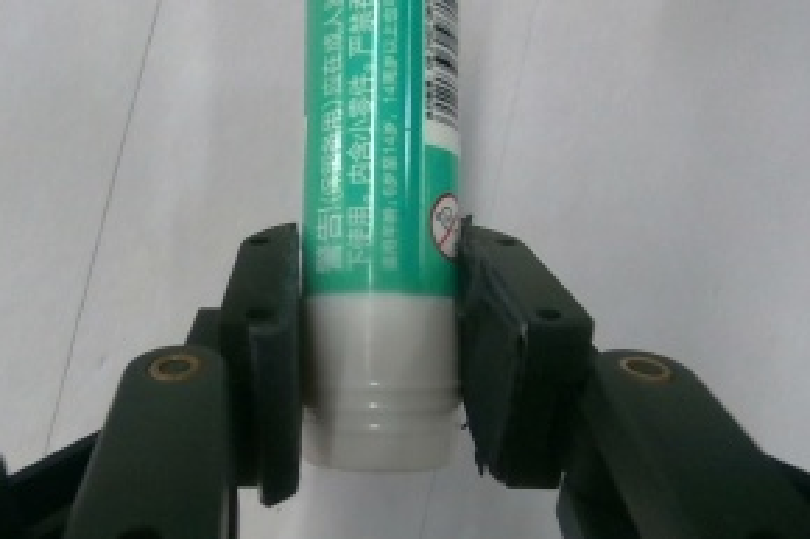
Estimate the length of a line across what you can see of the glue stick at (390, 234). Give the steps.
Real span ≈ 2.1 cm
Opposite edges: (305, 234), (456, 234)
Span in the image = 456 - 305 = 151 px
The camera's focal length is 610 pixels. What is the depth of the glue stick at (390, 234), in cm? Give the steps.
Depth = focal length × real span / span in the image = 610 × 2.1 / 151 = 8.5 cm
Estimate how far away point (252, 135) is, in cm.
14.8
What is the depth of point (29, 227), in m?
0.149
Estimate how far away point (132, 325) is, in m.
0.146
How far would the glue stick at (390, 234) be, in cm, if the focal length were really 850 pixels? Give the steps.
Depth = focal length × real span / span in the image = 850 × 2.1 / 151 = 11.8 cm
